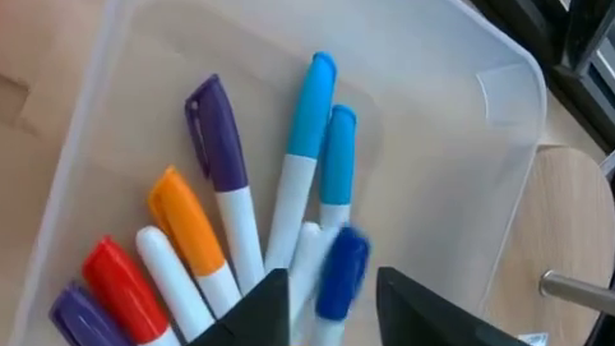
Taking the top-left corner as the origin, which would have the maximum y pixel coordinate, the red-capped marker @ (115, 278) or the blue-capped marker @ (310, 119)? The red-capped marker.
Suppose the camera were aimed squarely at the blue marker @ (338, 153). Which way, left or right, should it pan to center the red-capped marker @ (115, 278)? Left.
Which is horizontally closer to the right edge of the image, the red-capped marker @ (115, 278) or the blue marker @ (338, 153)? The blue marker.
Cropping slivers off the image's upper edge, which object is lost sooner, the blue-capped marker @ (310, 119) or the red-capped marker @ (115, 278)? The blue-capped marker.
